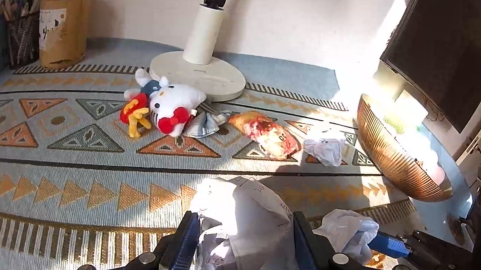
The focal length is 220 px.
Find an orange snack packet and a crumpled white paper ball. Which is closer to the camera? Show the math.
Orange snack packet: at (266, 134), depth: about 24.8 cm
Crumpled white paper ball: at (245, 235), depth: about 8.7 cm
Depths: 8.7 < 24.8
Answer: crumpled white paper ball
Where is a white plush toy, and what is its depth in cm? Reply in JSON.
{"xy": [170, 109], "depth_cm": 19.9}
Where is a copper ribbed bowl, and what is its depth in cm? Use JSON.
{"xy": [392, 153], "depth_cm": 25.4}
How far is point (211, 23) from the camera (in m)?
0.287
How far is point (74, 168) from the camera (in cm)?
15.3
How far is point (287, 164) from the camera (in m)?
0.255
